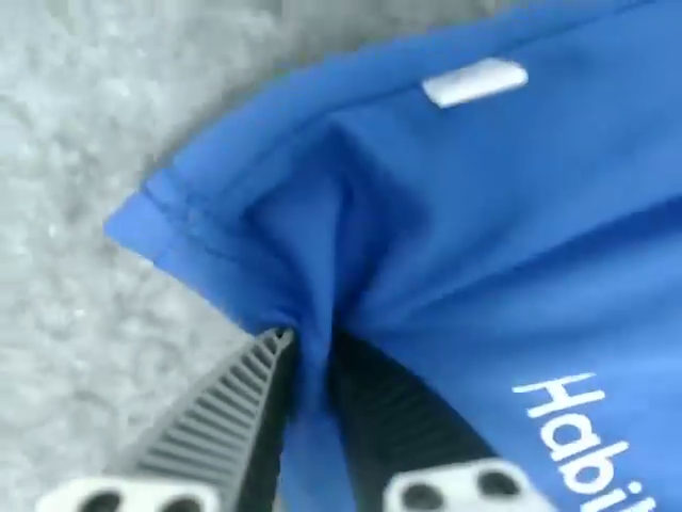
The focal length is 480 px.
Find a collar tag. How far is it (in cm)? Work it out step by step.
Pixel: (474, 81)
Edge pixels: (426, 95), (522, 67)
Span in pixels = sqrt((522 - 426)**2 + (95 - 67)**2) = 100 px
True span ~ 2.3 cm
Distance from the camera = focal length * true span / span in pixels = 480 * 2.3 / 100 = 11.0 cm
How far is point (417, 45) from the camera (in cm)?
11.7
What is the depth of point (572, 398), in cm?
14.0
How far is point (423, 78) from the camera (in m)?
0.117
